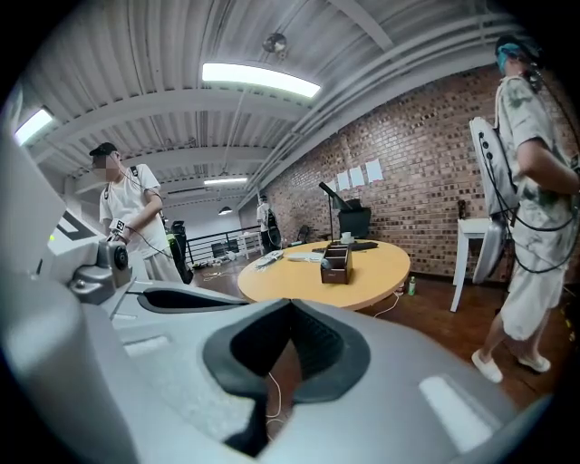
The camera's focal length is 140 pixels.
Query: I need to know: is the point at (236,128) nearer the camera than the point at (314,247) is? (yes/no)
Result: no
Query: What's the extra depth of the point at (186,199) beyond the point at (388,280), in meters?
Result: 4.04 m
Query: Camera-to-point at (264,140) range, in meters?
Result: 2.98 m
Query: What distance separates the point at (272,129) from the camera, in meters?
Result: 2.58 m
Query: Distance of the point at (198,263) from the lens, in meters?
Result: 4.15 m
